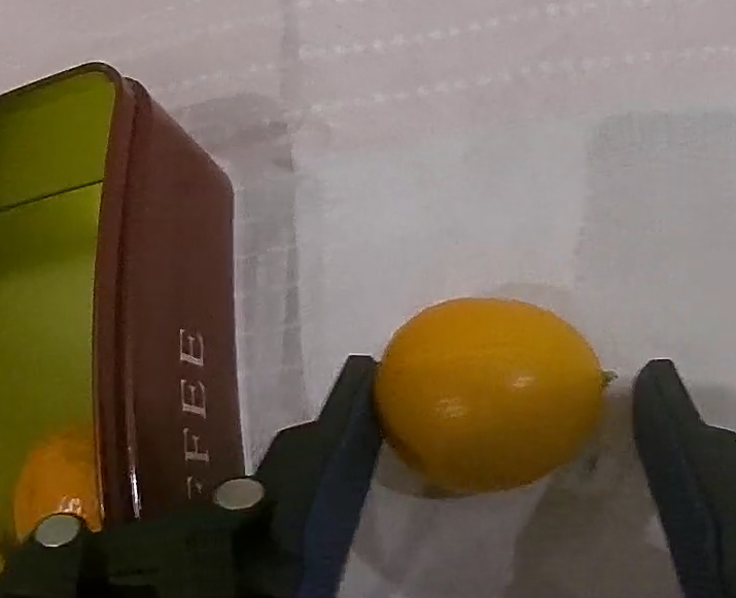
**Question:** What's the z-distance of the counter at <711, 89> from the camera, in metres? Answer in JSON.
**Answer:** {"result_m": 0.130}

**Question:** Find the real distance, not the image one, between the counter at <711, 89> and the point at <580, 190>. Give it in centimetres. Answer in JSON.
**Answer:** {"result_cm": 4.4}

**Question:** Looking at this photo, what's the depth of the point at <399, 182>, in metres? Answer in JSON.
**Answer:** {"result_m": 0.147}

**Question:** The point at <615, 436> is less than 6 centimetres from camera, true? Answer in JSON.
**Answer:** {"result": false}

